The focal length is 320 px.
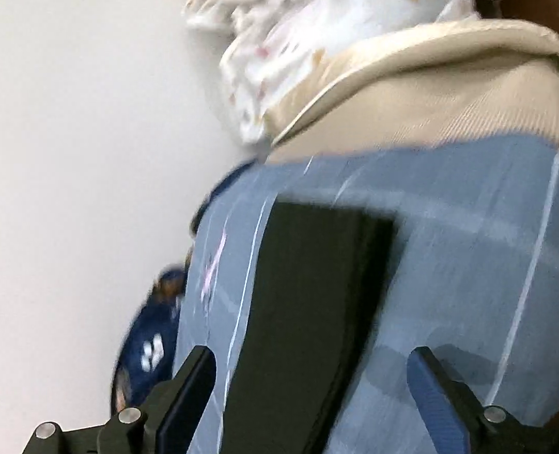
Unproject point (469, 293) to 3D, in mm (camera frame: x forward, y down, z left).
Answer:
(109, 25, -76)

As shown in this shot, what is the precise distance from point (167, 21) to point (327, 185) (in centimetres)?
79.5

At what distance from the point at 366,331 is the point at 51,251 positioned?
30.00 inches

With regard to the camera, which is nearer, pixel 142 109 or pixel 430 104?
pixel 430 104

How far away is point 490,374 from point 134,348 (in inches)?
28.59

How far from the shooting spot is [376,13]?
1.100 ft

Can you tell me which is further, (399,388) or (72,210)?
(72,210)

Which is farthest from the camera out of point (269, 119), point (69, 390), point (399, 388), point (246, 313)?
point (69, 390)

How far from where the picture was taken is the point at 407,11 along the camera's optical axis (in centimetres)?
32.4

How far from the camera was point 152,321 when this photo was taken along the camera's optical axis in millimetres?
667

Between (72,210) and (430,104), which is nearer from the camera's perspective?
(430,104)

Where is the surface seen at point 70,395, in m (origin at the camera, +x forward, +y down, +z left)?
(0.620, 0.417, 0.574)

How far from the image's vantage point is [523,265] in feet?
0.316

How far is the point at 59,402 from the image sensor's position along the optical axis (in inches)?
23.84

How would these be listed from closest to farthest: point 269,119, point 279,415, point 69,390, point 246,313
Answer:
point 279,415, point 246,313, point 269,119, point 69,390

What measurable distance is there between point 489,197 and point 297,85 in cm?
40.1

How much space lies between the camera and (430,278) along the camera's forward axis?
12.8 cm

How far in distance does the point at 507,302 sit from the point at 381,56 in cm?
29.9

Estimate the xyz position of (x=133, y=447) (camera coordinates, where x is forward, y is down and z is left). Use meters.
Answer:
(0.057, 0.051, 0.037)

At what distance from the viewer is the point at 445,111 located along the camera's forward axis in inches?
8.89

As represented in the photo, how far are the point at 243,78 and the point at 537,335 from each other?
2.232ft

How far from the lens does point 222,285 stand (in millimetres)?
395

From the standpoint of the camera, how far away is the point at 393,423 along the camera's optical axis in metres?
0.116
